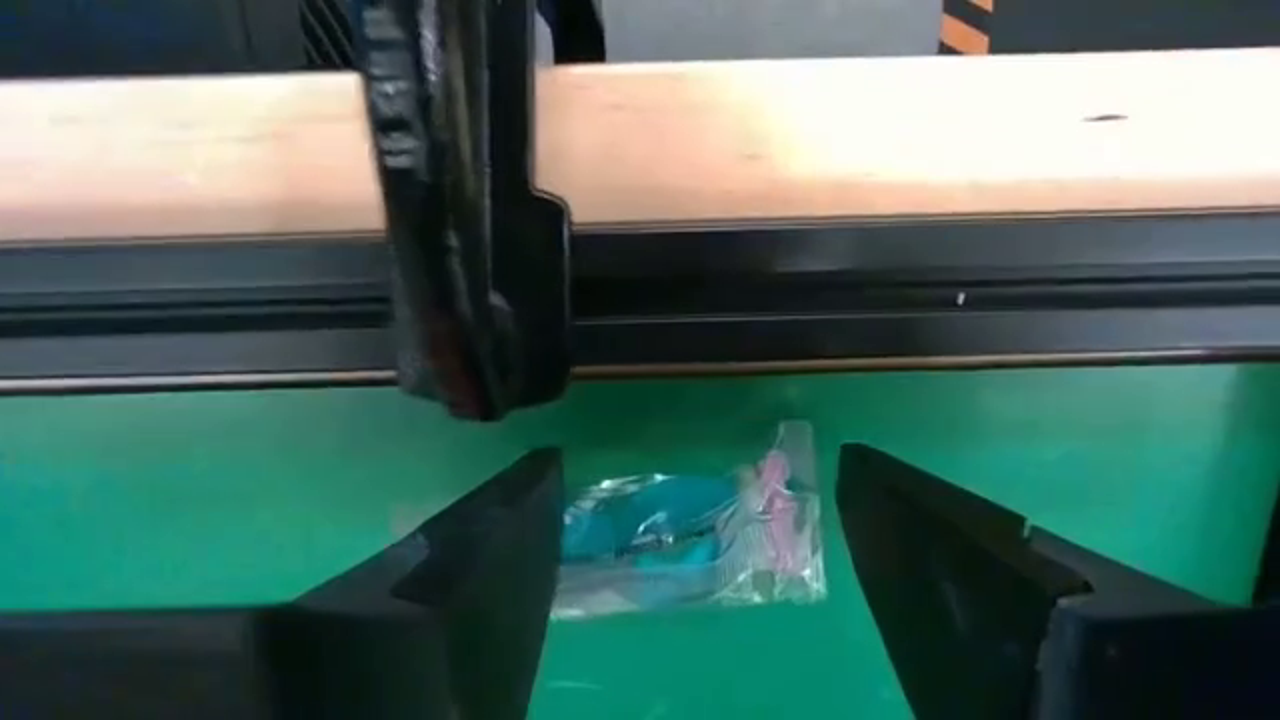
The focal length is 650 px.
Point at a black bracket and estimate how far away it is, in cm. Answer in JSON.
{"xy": [471, 239], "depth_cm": 8.0}
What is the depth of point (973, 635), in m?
0.070
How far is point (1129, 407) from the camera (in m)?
0.119
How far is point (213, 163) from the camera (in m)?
0.102
